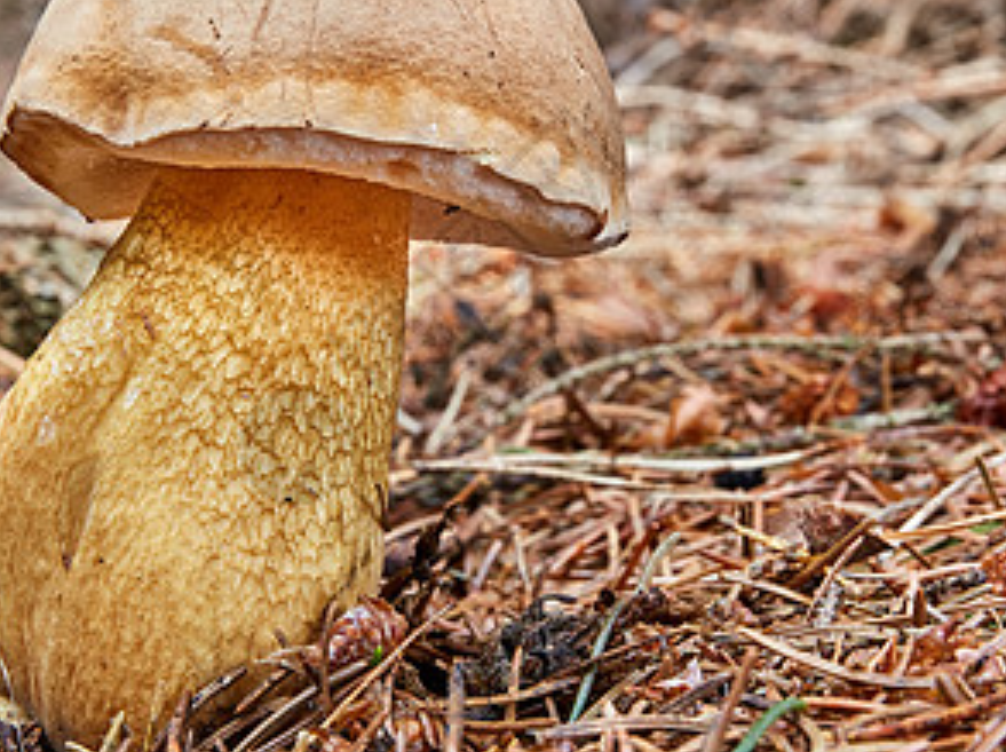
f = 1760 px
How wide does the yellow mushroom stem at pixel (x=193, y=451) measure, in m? 0.056m
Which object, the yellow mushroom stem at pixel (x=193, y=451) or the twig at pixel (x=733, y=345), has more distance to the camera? the twig
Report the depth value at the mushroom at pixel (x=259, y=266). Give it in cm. 24.5cm
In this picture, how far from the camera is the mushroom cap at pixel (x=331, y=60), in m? 0.216m
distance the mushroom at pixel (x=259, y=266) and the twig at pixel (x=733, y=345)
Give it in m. 0.121m
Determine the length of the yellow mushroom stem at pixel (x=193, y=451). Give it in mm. 85mm
